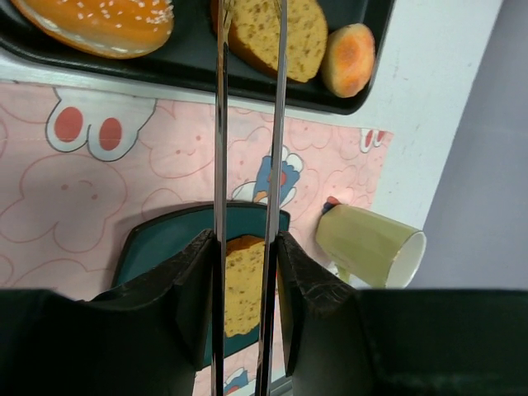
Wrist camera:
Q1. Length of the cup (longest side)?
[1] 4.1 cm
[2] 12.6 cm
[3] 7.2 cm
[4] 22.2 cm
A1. 2

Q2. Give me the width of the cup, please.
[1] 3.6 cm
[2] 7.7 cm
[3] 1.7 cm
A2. 2

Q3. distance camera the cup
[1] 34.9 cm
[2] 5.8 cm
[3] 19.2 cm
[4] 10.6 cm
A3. 1

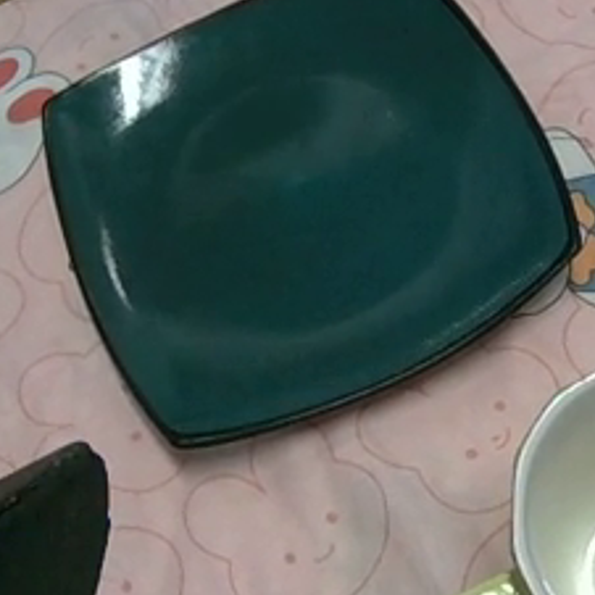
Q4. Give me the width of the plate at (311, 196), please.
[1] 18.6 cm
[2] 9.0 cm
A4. 1

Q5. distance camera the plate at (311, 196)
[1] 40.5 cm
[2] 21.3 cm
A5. 1

